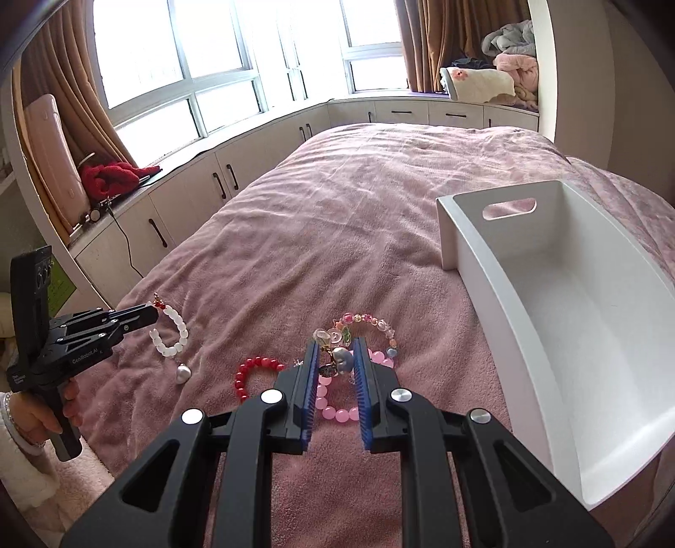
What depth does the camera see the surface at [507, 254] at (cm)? roughly 28.1 centimetres
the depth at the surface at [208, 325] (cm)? roughly 30.3 centimetres
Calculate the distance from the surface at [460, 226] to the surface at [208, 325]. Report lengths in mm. roughly 310 millimetres
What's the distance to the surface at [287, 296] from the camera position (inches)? roughly 12.3 inches
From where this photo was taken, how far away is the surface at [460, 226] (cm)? roughly 20.4 centimetres
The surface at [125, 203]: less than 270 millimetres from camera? no
